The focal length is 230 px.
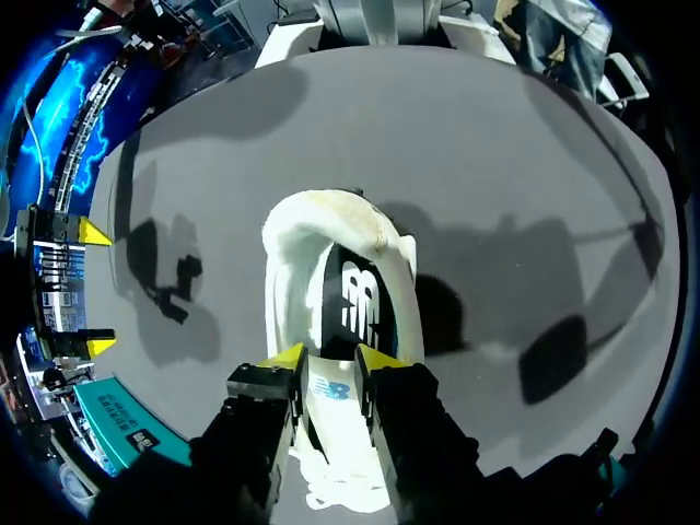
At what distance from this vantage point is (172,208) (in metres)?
0.25

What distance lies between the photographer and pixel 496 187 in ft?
0.55

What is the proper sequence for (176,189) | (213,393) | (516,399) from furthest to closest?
(176,189)
(213,393)
(516,399)

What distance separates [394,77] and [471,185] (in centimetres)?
15.1

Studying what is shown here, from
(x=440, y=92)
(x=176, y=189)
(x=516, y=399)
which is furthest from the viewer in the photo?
(x=176, y=189)

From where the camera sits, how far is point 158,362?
255 mm

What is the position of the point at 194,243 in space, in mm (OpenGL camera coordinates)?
(-178, 22, -238)

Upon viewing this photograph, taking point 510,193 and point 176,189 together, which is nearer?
point 510,193

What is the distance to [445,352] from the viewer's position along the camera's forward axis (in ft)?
0.57

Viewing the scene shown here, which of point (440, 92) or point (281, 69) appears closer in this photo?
point (440, 92)

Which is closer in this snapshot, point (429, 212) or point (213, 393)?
point (429, 212)

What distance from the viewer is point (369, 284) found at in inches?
5.31

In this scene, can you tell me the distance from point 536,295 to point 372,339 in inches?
6.37

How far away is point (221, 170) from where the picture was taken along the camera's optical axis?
9.22 inches

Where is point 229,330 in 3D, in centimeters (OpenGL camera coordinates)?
(-12.2, -7.4, -22.1)

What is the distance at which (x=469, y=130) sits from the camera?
175 mm

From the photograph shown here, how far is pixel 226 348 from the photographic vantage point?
0.22 metres

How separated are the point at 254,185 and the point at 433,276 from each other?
0.20m

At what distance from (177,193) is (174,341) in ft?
0.67

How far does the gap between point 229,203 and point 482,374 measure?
12.12 inches

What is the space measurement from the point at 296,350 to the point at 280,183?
0.561 feet

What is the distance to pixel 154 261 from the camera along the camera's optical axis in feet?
0.85

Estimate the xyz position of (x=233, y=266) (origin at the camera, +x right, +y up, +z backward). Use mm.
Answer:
(-113, -5, -222)
